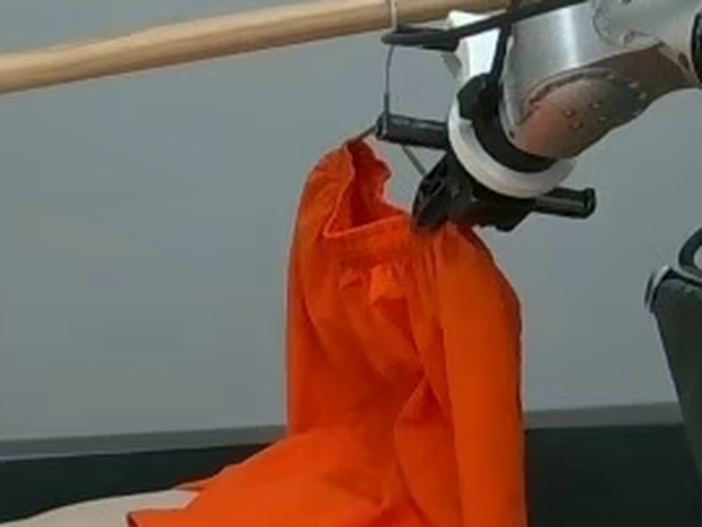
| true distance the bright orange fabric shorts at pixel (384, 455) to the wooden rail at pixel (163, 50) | 28.3 centimetres |
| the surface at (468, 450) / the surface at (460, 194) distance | 13.0 centimetres |
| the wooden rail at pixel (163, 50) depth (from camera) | 62.9 centimetres |
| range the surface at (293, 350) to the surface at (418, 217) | 16.9 centimetres |
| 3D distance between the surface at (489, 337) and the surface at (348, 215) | 14.0 centimetres |
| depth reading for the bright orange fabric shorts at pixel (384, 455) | 63.2 centimetres |
